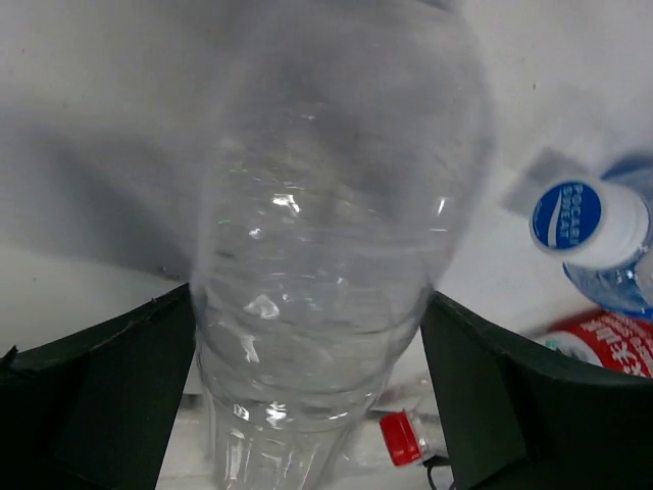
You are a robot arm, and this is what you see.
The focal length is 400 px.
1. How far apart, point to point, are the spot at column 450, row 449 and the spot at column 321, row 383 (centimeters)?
10 cm
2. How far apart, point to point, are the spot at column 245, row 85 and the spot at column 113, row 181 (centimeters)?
5 cm
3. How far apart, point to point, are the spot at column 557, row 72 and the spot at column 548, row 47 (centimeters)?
1 cm
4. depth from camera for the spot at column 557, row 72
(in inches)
5 in
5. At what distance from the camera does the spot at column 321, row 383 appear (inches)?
8 in
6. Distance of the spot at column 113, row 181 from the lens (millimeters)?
114 mm
